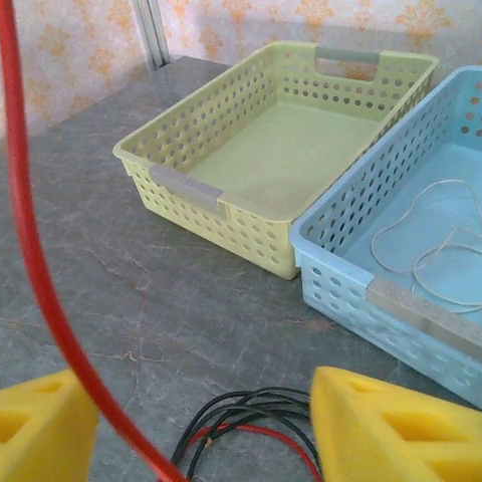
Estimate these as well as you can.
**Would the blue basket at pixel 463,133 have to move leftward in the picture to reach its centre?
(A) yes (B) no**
A

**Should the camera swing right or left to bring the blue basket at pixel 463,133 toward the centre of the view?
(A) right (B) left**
A

